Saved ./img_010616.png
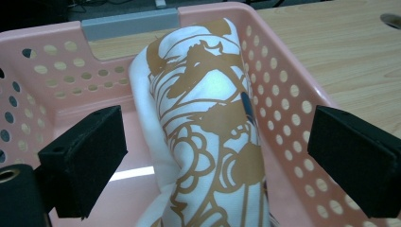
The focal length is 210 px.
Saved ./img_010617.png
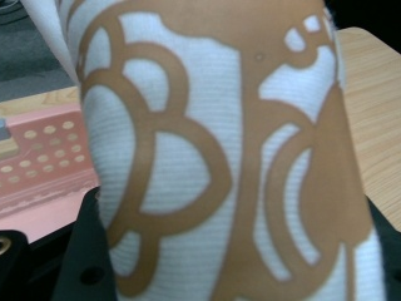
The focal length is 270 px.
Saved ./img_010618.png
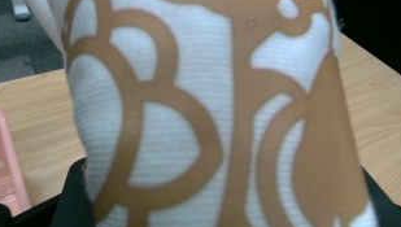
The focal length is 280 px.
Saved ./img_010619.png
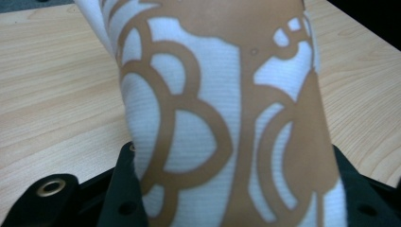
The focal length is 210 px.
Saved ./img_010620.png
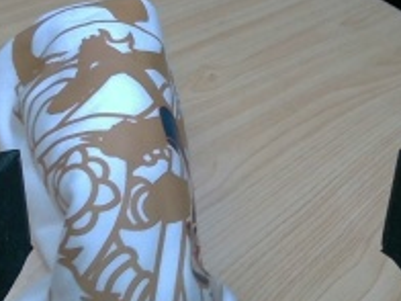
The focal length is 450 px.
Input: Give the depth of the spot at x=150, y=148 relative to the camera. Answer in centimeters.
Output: 16.8 cm
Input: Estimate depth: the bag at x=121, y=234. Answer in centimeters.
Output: 14.4 cm
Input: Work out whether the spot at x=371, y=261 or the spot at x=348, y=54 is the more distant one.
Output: The spot at x=348, y=54
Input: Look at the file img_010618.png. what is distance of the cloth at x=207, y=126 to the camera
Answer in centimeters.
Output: 4.6 cm
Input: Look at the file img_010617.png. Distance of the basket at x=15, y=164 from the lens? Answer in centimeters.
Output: 23.0 cm
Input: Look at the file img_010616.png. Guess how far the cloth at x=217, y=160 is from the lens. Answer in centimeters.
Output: 9.7 cm
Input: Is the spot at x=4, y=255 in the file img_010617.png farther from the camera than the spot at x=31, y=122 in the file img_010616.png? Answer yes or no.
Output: No
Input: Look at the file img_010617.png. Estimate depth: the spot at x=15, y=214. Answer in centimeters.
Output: 24.1 cm
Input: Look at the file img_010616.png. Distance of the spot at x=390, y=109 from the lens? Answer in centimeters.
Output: 23.1 cm
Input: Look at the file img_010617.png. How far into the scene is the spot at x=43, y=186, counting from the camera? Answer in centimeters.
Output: 26.0 cm
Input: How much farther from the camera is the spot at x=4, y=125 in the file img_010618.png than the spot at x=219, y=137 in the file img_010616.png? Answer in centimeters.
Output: 8.8 cm
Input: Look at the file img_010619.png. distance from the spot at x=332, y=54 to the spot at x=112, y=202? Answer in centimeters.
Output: 34.7 cm
